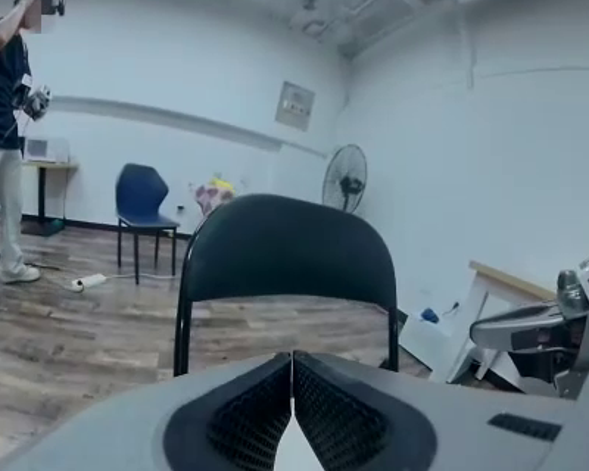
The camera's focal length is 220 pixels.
distance from camera to pixel <174, 189>? In feet, please.
=> 7.7 ft
Which is further off, the blue chair at <143, 197> or pixel <187, 231>?
=> pixel <187, 231>
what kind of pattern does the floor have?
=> wood grain planks
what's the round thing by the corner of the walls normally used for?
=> it's a fan, used to blow air and cool a room.
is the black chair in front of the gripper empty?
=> yes, it's empty
What's the camera depth reading for pixel <231, 52>? In feet, please.
=> 6.9 ft
At what distance from the camera does pixel <421, 295> appear? In feet, please.
=> 5.4 ft
